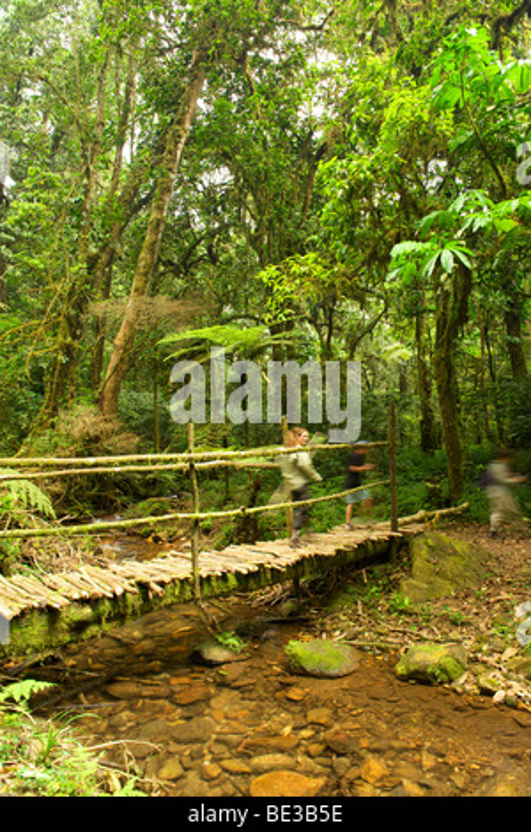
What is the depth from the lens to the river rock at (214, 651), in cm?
353.5
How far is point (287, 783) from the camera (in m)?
2.17
